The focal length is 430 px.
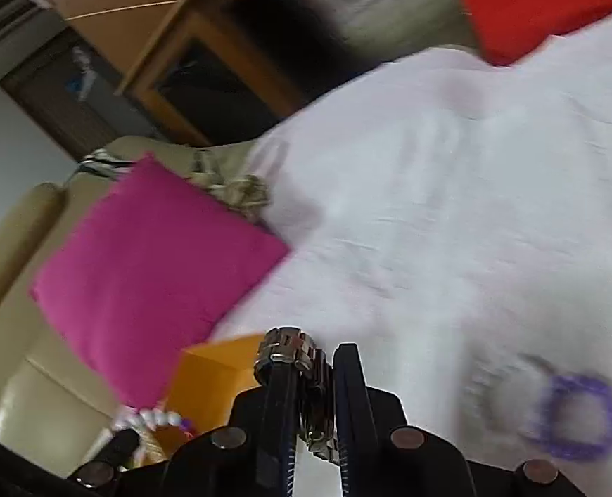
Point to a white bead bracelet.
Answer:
(503,391)

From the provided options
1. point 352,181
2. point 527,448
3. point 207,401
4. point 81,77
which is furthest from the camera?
point 81,77

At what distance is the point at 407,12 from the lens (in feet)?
2.941

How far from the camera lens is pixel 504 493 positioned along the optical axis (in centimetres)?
6.2

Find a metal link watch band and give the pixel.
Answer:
[295, 356]

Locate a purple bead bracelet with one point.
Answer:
(577, 415)

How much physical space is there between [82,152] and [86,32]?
3.725 metres

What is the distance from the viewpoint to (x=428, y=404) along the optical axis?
29.5 cm

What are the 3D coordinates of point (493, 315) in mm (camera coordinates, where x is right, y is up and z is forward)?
(140, -51, 299)

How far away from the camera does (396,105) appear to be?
603mm

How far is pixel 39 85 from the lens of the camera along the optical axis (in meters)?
3.937

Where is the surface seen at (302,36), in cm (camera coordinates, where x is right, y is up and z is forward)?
(-0.9, 55.0, 103.0)

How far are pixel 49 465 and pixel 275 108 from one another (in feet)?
3.102

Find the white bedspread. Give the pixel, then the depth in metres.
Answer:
[549, 166], 0.356 metres

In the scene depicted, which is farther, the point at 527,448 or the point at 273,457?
the point at 527,448

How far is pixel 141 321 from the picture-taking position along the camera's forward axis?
0.634m

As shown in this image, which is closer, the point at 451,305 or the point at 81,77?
the point at 451,305

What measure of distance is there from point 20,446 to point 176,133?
94.1 centimetres

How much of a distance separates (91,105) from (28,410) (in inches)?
177.87

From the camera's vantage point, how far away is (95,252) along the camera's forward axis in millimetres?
683

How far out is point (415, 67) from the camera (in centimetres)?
62.6
